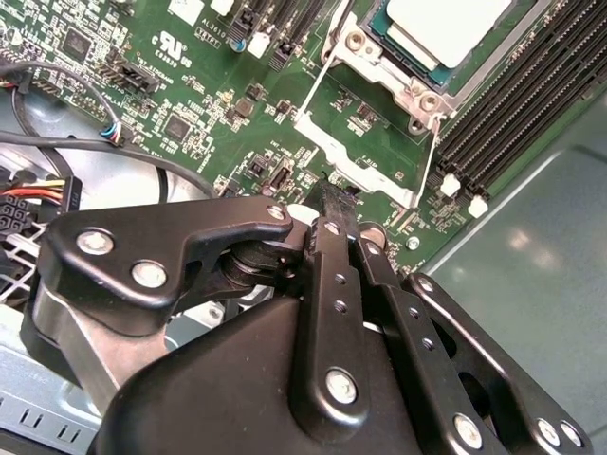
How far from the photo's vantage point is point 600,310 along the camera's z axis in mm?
216

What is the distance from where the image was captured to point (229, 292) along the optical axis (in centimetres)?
11.1

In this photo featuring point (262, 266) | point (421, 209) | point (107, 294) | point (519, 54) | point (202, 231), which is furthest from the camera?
point (421, 209)

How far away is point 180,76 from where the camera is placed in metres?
0.185

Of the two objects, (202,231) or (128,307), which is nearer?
(128,307)

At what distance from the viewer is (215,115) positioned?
19.3cm

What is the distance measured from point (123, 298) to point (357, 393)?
4.3cm

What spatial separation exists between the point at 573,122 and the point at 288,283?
0.177 m

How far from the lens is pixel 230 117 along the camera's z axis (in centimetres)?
19.3

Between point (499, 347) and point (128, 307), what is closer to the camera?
point (128, 307)

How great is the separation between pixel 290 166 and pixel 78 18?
0.398 feet

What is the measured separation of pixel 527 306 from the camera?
0.718ft

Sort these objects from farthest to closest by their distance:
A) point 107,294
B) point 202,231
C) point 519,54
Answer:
point 519,54
point 202,231
point 107,294

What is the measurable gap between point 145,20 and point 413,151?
146mm

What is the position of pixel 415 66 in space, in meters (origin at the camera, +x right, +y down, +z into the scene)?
(0.053, -0.075, 0.175)

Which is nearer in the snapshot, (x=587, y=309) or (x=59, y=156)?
(x=59, y=156)

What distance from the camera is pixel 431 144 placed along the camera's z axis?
0.194 metres

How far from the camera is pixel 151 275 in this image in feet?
0.232

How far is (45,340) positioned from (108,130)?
13.4cm

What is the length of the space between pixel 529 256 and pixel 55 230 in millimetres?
210

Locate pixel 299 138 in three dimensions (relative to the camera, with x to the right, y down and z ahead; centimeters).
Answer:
(-0.2, -4.6, 19.8)

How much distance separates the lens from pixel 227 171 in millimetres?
207

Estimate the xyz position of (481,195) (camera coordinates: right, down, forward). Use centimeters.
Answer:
(9.4, -1.6, 19.6)
